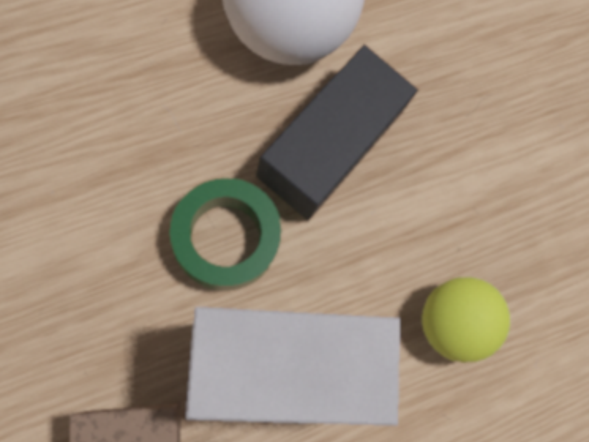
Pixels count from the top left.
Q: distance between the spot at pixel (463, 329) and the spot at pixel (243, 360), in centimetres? 10.5
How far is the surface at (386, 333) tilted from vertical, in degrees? 90
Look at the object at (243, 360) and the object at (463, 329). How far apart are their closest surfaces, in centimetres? 2.7
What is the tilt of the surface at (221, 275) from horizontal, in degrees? 1
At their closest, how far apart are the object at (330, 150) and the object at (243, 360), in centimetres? 5.2
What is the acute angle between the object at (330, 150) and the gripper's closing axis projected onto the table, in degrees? 51
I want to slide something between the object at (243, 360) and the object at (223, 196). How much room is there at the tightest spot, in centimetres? 1.5
